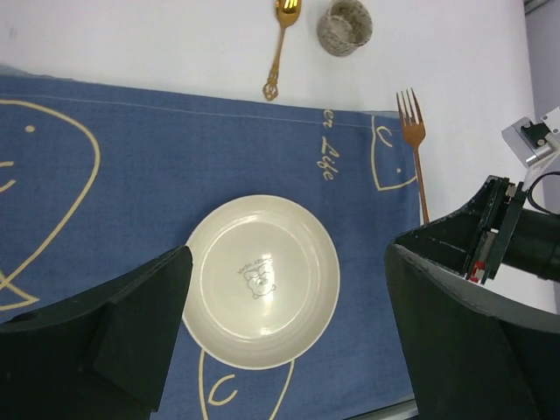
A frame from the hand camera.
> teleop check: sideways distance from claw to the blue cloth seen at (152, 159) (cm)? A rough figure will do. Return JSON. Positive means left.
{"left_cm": 15}
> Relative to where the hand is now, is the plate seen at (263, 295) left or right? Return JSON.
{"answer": "left"}
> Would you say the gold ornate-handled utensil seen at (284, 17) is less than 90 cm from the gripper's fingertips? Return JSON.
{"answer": true}
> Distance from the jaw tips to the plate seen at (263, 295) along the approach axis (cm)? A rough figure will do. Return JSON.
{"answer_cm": 11}
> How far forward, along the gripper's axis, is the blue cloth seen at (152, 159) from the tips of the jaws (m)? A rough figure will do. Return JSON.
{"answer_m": 0.21}
